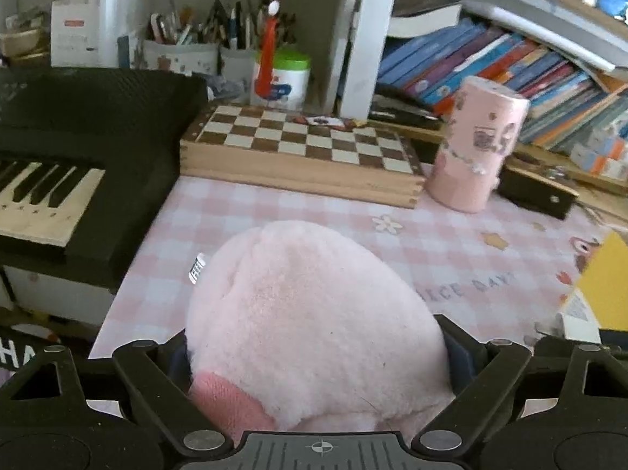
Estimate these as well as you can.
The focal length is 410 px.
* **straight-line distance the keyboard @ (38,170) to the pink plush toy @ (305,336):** 17 inches
